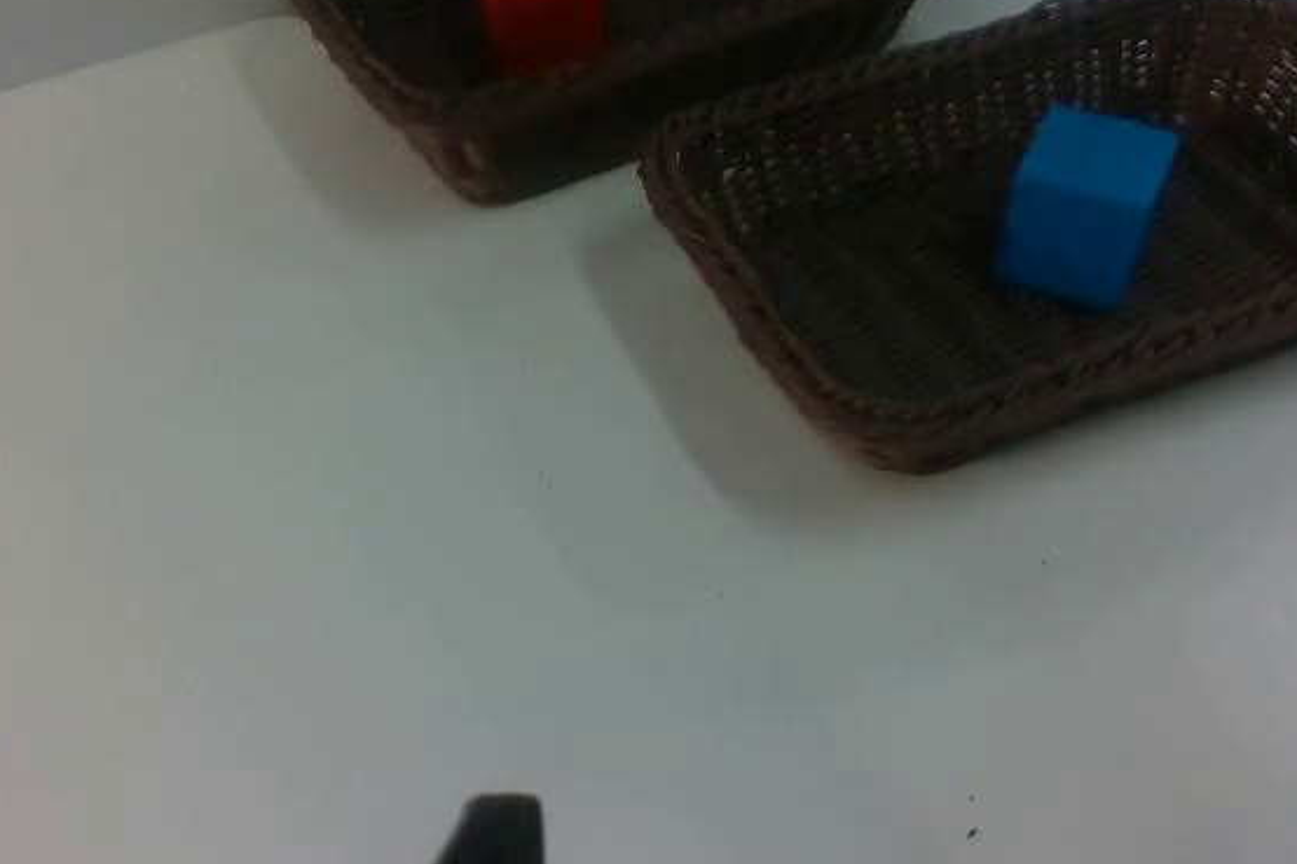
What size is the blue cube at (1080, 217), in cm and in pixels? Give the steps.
True size ≈ 6.8 cm
Opposite edges: (1058, 295), (1110, 118)
Apparent size = sqrt((1110 - 1058)^2 + (295 - 118)^2) = 184 px
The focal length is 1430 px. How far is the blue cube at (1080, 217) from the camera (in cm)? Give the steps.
Depth = focal length * true size / apparent size = 1430 * 6.8 / 184 = 52.8 cm
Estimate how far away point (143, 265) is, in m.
0.620
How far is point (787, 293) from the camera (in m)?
0.566
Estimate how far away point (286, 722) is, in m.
0.465
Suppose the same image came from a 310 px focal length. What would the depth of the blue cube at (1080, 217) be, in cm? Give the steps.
Depth = focal length * true size / apparent size = 310 * 6.8 / 184 = 11.5 cm
